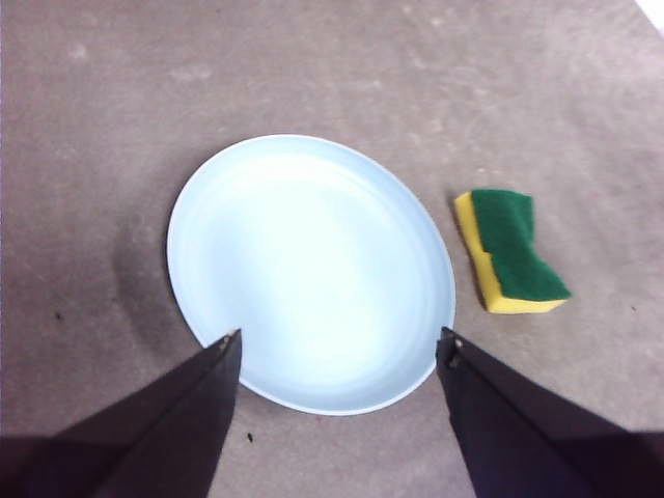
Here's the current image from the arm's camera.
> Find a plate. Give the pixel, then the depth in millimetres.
x=310, y=272, 337 millimeters
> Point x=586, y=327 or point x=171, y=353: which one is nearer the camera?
Point x=171, y=353.
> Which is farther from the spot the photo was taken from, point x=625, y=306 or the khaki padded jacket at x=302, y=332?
I don't see any khaki padded jacket in this image.
